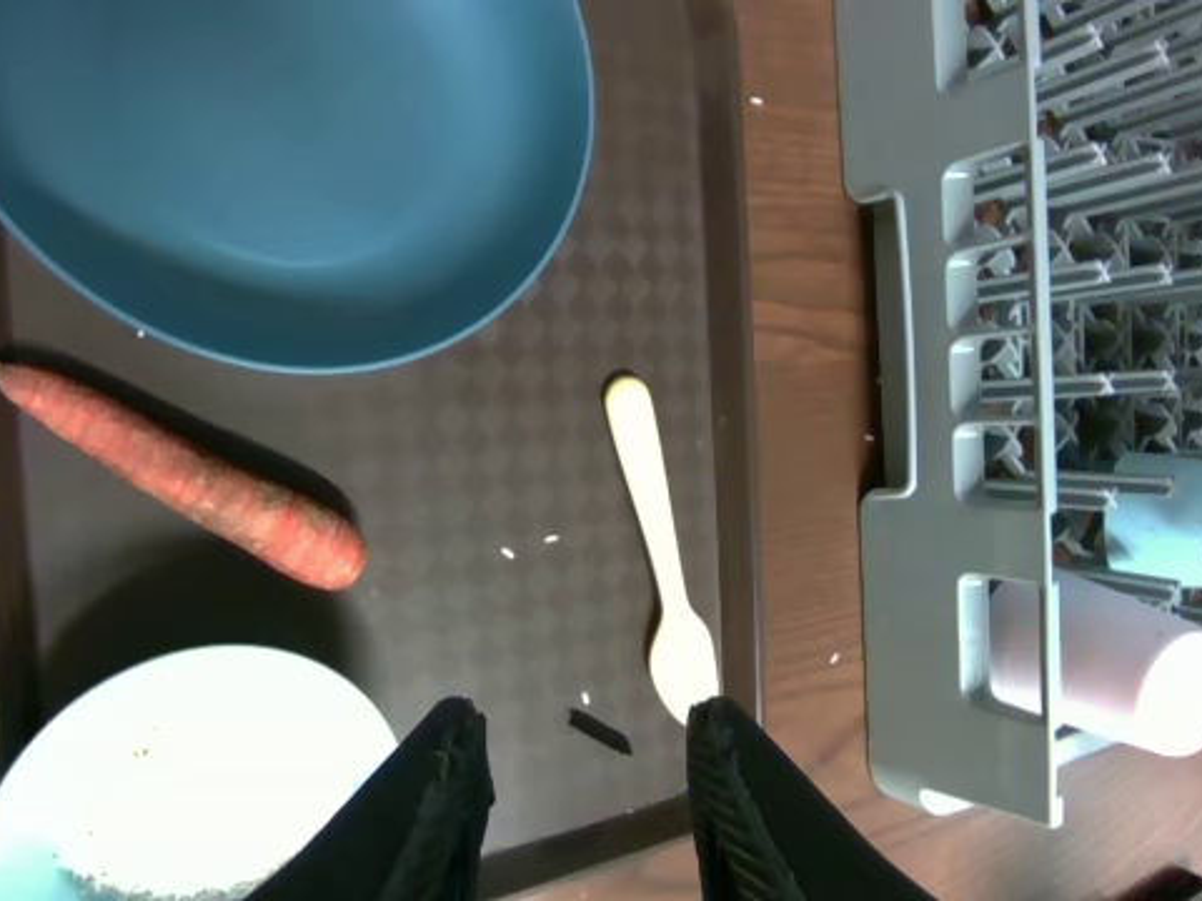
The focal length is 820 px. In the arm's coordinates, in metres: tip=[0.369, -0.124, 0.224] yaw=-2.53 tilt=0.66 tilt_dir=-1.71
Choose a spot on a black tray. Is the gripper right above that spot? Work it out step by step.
Black tray: pixel (454, 441)
Where the gripper would land: (294, 553)
Gap right in the image ~ 0.064 m
Gap up in the image ~ 0.039 m
Image right, in the arm's axes = (cos(yaw), sin(yaw)) = (cos(-2.53), sin(-2.53)) = (-0.819, -0.574)
Image up, in the arm's axes = (-sin(yaw), cos(yaw)) = (0.574, -0.819)
Move = gap right * image right + gap up * image up = 0.064 * (-0.819, -0.574) + 0.039 * (0.574, -0.819) = (-0.030, -0.069) m
New position = tip + move = (0.369, -0.124) + (-0.030, -0.069) = (0.339, -0.193) m
Length of the move = sqrt((-0.030)**2 + (-0.069)**2) = 0.075 m
Lined up (within 0.02 m)? 0.075 >= 0.02, so no
